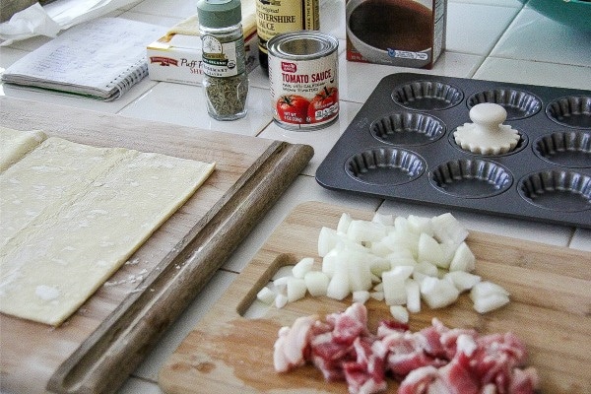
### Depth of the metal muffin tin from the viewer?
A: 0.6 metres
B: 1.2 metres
B: 1.2 metres

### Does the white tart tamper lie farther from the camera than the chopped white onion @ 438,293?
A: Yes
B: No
A: Yes

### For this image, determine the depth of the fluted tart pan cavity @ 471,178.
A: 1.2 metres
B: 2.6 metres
A: 1.2 metres

